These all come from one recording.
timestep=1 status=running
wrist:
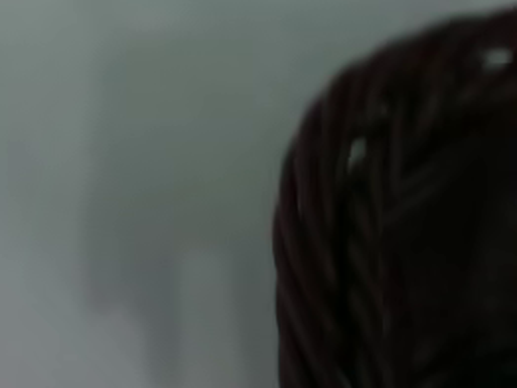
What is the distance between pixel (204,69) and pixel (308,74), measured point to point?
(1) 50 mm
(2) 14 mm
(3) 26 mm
3
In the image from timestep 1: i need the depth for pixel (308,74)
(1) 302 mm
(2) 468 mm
1
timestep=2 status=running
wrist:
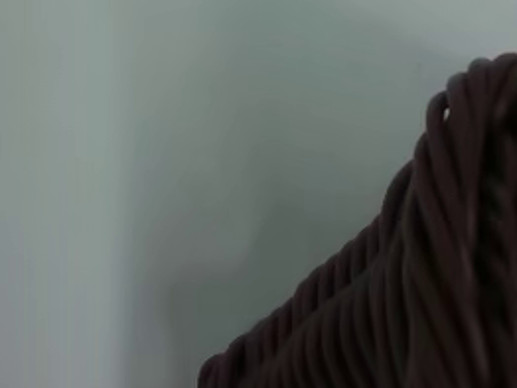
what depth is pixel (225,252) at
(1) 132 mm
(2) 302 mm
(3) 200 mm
2
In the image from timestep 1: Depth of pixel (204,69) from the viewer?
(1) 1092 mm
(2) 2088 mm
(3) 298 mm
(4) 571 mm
3
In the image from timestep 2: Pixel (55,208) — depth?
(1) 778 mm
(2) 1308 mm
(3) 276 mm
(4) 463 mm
3
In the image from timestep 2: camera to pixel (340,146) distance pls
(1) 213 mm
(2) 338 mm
2
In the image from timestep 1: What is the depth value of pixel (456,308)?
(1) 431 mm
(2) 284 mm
2
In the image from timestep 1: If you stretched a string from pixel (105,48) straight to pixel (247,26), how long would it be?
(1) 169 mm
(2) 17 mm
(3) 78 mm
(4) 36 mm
4
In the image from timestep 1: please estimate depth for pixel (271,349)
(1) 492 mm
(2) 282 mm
2
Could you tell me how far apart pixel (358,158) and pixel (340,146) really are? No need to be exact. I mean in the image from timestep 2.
6 mm.
